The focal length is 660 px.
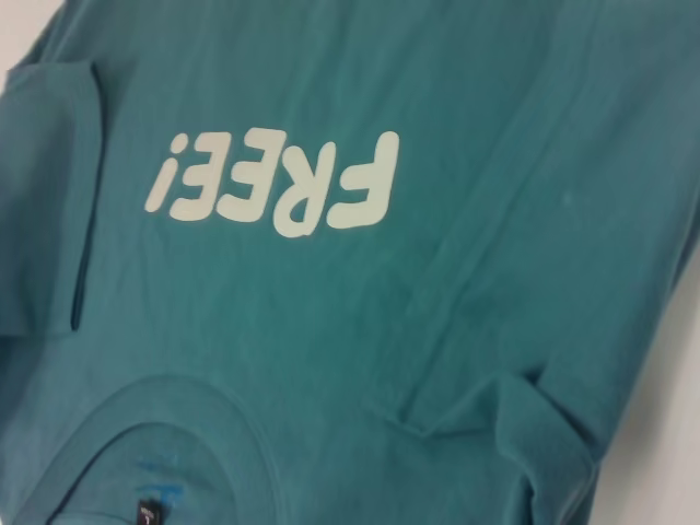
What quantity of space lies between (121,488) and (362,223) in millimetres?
183

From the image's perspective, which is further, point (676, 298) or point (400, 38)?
point (400, 38)

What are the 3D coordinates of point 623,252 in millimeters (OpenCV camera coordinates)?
(93, -5, 233)

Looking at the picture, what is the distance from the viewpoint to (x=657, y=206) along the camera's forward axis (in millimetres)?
230

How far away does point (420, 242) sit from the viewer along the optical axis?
11.23 inches

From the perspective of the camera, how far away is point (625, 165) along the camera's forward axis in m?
0.24

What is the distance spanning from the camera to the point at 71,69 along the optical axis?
0.49 metres

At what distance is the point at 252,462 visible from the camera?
0.30 meters

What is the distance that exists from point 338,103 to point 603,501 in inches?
8.59

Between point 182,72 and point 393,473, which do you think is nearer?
point 393,473

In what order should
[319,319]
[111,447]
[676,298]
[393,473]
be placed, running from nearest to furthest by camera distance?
[676,298] → [393,473] → [319,319] → [111,447]

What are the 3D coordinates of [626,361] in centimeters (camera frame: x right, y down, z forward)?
(9.0, 3.2, 22.2)

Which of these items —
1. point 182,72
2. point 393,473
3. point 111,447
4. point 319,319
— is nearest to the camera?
point 393,473

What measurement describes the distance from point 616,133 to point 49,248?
35.7cm

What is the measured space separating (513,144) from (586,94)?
3.3 cm

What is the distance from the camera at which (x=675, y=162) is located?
23.1 centimetres

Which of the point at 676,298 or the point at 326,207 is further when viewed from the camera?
the point at 326,207

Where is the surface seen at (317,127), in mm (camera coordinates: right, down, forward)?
(-20, -71, 340)

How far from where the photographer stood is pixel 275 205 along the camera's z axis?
1.116 ft

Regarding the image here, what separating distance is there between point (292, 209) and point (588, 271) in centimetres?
15.2

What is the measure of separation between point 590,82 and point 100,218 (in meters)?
0.30

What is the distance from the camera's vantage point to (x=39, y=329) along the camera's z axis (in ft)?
1.38

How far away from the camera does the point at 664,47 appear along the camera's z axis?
0.25 m
